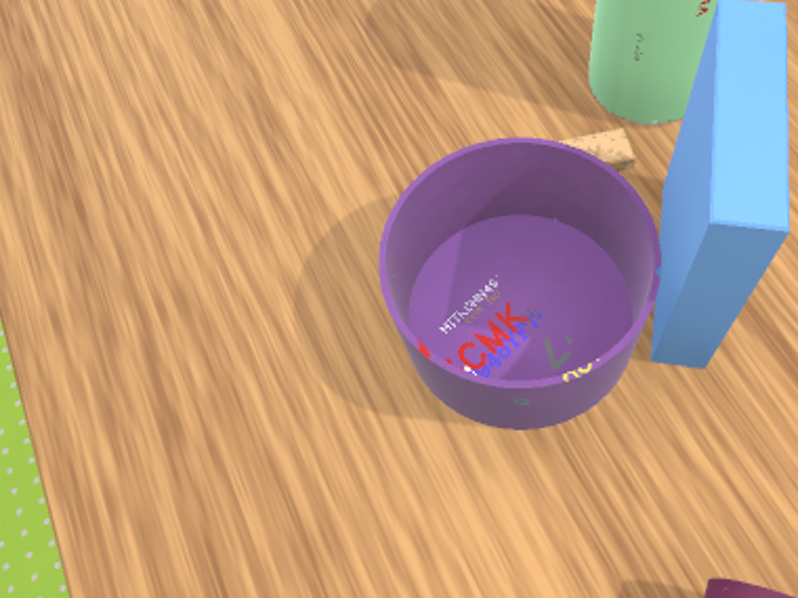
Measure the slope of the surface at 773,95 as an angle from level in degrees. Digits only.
1
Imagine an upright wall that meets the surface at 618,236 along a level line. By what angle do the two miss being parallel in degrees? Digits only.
1
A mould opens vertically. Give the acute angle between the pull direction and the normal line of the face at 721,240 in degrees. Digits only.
90
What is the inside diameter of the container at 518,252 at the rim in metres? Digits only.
0.09
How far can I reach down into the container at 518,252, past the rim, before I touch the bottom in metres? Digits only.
0.05
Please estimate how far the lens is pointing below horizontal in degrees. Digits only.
64
